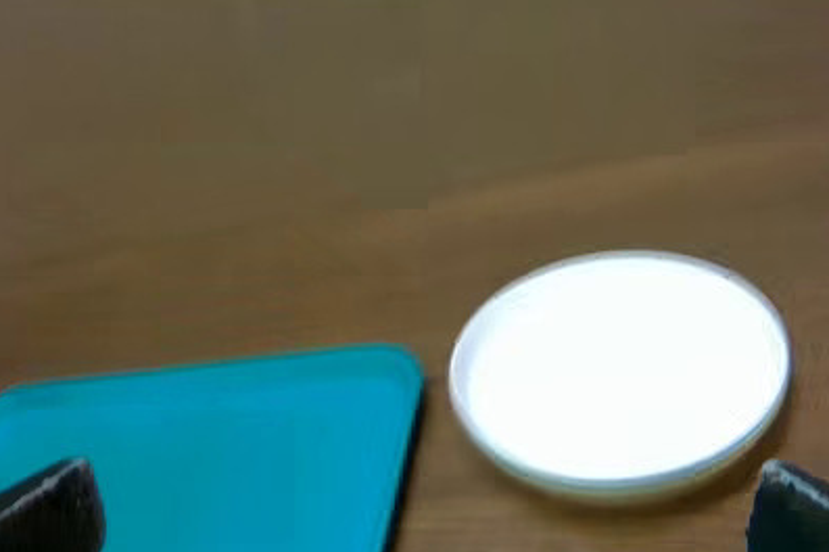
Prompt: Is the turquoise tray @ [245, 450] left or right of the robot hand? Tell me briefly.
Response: Left!

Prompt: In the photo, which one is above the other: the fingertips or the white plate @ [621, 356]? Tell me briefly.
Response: The white plate @ [621, 356] appears above the fingertips in the photo.

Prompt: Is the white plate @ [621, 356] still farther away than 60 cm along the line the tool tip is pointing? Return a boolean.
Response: false

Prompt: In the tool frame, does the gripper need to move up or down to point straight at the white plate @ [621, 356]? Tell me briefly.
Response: It's down in the gripper's frame.

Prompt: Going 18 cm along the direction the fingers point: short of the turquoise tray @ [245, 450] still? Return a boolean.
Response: true

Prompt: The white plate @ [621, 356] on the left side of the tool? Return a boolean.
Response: false

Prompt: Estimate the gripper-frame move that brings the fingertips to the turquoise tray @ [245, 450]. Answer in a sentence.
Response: It's 11.8 cm to the left, 23.5 cm down and 27.7 cm forward in the gripper's frame.

